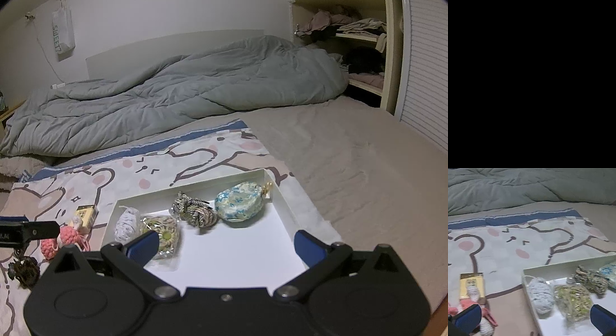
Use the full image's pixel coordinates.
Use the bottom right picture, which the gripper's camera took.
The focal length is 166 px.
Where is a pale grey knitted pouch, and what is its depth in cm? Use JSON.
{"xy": [541, 297], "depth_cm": 31.4}
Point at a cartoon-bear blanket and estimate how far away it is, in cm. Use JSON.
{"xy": [496, 247], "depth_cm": 46.6}
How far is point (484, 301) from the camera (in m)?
0.324
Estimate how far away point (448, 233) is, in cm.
46.8
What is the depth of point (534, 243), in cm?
50.7
